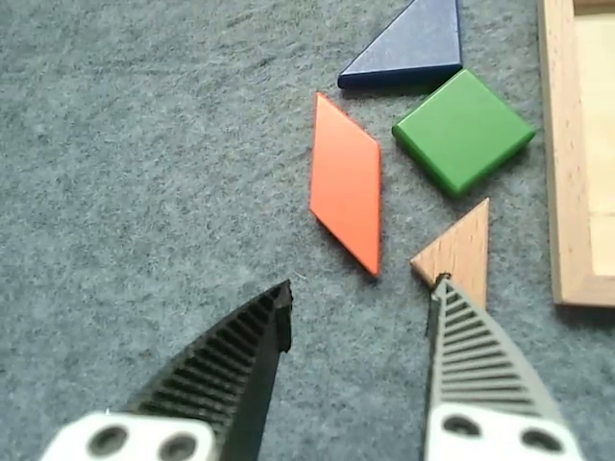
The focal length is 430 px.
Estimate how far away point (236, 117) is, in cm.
18.6
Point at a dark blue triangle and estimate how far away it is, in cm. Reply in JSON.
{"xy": [417, 50], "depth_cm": 16.5}
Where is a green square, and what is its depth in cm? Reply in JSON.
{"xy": [462, 132], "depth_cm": 15.4}
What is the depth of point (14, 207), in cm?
19.9
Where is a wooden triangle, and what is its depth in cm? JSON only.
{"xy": [457, 254], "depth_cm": 14.6}
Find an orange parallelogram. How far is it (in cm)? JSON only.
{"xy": [344, 191], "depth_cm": 15.8}
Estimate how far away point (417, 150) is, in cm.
15.7
